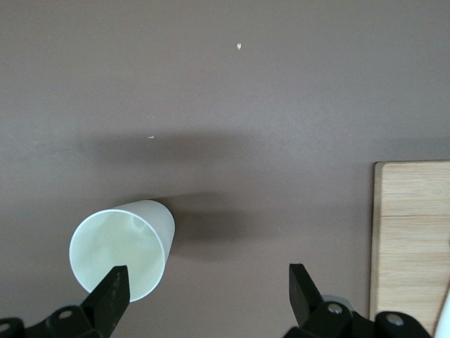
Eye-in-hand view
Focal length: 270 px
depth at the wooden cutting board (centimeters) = 27.2
